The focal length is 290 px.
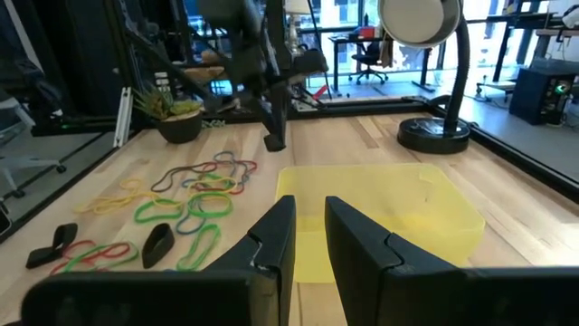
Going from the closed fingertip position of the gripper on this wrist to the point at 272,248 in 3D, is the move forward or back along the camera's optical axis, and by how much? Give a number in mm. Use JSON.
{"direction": "back", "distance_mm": 42}

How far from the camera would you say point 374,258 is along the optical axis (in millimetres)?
67

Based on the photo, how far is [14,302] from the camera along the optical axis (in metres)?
0.279

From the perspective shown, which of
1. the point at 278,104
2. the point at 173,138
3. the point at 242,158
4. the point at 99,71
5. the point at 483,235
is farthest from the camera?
the point at 99,71

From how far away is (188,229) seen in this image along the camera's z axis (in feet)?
1.201

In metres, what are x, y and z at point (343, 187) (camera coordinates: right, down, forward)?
(0.069, 0.032, 0.367)

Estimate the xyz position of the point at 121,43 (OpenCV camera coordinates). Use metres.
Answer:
(-0.374, -0.268, 0.658)

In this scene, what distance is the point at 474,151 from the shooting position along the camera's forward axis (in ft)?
1.704

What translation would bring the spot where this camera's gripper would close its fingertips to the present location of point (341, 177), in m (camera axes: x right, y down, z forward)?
(0.055, 0.000, 0.254)

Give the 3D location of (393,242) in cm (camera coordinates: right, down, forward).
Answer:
(2.6, 2.0, 7.3)

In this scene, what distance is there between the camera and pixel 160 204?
42.1 cm

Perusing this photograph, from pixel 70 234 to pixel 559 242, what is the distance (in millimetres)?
544

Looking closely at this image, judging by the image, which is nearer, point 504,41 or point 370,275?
point 370,275

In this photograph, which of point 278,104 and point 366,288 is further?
point 278,104

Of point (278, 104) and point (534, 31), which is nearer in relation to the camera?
point (278, 104)

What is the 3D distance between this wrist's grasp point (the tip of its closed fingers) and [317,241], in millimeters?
153

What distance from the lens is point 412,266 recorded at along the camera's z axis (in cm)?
6.1

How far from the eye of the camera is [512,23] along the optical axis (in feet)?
10.916

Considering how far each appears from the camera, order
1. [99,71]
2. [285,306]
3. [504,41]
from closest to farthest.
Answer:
[285,306], [99,71], [504,41]

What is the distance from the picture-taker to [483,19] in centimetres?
346.9

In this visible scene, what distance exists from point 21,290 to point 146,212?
14.5cm

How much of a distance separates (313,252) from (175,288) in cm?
23.8

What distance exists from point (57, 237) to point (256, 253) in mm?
380

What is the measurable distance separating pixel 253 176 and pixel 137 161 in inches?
9.65

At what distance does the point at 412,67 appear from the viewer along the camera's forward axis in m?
4.269

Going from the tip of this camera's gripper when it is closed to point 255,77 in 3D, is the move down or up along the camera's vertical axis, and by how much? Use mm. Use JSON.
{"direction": "up", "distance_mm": 132}

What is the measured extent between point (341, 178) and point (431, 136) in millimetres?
257
